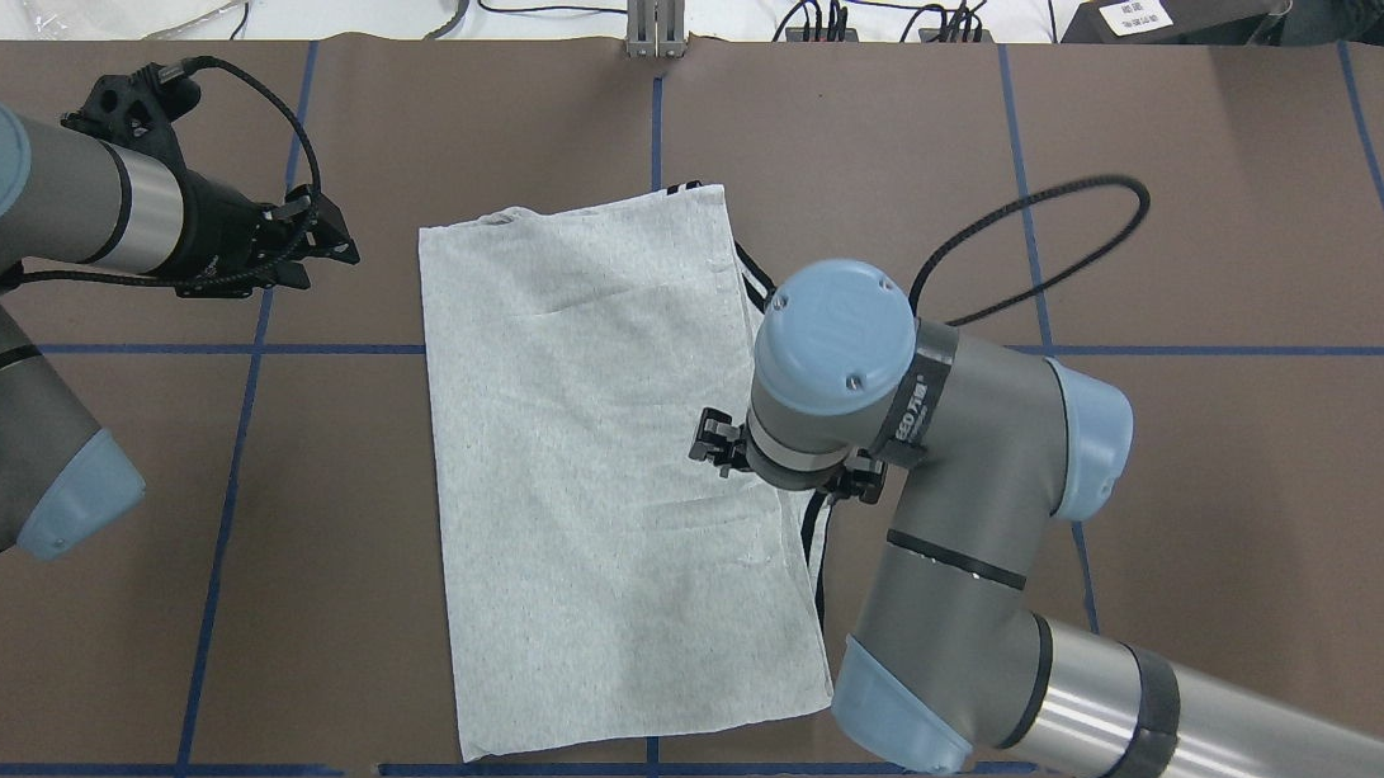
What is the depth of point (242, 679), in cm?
78.4
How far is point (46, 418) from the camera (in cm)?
51.1
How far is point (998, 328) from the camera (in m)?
0.91
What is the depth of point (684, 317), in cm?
90.3
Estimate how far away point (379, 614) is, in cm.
80.0
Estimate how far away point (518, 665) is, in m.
0.78
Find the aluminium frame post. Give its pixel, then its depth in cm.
(653, 28), 99.3 cm
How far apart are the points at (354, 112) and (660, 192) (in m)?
0.36
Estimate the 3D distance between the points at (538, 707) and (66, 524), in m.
0.39
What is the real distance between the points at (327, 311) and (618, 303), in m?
0.30
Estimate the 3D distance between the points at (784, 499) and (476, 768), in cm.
36.1
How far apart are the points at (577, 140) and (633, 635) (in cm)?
55.3
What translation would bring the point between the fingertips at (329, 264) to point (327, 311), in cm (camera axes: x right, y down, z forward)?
-6.6, 1.2, 16.4
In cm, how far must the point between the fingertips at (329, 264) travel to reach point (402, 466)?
20.5
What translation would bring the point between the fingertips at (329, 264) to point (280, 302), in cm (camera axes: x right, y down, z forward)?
-11.6, 0.3, 16.9
